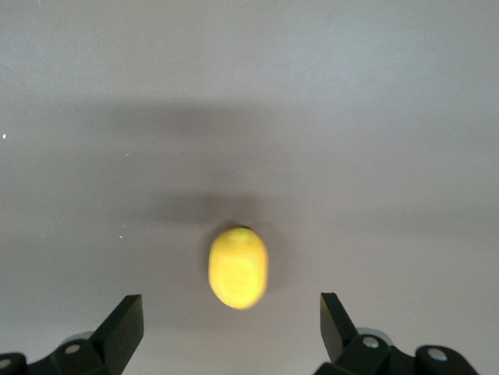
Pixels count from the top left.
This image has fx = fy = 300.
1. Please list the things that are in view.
Yellow lemon-like object, black gripper fingers, grey surface
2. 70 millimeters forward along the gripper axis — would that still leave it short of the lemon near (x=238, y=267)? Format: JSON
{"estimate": true}
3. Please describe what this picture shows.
A yellow, rounded object resembling a lemon rests on a plain grey surface, with two black gripper fingers visible at the bottom edge.
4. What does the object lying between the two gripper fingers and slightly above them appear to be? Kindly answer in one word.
Lemon
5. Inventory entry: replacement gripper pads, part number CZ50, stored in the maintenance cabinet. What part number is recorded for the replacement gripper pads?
The recorded part number is CZ50.
